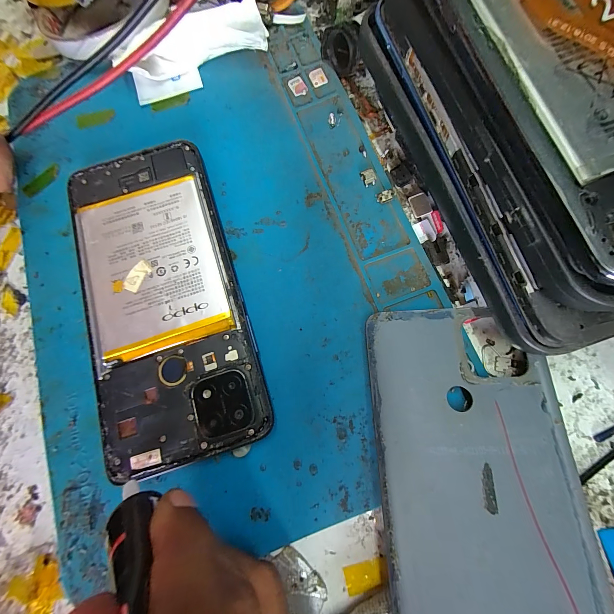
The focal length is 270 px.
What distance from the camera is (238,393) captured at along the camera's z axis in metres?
0.117

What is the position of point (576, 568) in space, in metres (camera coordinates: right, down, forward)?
(0.094, 0.091, 0.094)

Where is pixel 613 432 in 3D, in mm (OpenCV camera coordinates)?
(131, 54, 115)

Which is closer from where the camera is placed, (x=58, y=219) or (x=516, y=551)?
(x=516, y=551)

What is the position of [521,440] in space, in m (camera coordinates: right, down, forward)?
(0.085, 0.053, 0.107)

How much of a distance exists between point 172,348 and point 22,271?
10.3 centimetres

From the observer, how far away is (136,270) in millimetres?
133

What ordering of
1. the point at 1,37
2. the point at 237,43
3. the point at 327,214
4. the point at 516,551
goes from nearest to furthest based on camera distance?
1. the point at 516,551
2. the point at 327,214
3. the point at 237,43
4. the point at 1,37

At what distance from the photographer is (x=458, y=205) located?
106 mm

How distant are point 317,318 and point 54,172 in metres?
0.177

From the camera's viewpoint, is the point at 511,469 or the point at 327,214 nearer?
the point at 511,469

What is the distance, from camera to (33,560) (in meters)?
0.114

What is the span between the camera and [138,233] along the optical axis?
0.454 ft

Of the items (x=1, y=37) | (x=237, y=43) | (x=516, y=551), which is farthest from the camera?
(x=1, y=37)

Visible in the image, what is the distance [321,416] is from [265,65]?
0.209 m

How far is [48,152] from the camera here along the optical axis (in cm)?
16.4

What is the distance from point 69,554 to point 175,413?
71 mm

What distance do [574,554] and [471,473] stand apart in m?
0.039

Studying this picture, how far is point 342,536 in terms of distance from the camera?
11.2cm

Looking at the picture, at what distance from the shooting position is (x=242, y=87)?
0.169 m

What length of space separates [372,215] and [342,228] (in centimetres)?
1.8

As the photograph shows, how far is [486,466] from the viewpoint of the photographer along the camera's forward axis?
10.5cm

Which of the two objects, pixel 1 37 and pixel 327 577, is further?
pixel 1 37
